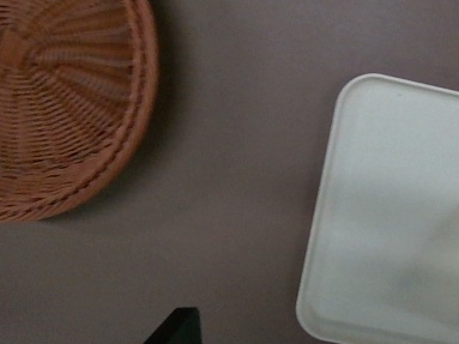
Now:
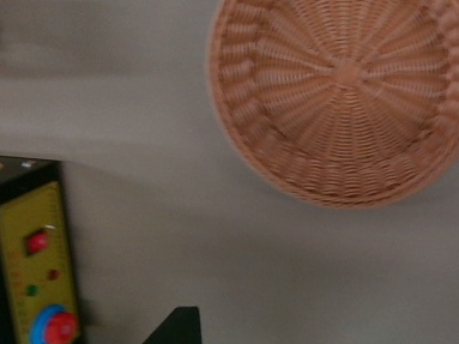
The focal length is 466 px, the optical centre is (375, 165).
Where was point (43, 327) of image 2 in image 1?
out of view
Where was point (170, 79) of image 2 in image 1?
out of view
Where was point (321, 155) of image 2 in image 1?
out of view
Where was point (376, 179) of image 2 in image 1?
[29, 189]
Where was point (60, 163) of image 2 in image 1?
out of view
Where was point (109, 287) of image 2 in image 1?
out of view
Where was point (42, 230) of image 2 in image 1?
out of view
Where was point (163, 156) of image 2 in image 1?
out of view
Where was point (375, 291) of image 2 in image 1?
[38, 340]
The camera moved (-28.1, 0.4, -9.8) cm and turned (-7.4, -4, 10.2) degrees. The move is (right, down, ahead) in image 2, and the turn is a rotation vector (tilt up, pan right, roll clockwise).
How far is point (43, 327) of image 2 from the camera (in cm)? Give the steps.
In image 1: out of view, so can't triangulate
Depth ≈ 56.6 cm
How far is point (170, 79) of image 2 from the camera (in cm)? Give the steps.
In image 1: out of view, so can't triangulate
Depth ≈ 54.8 cm
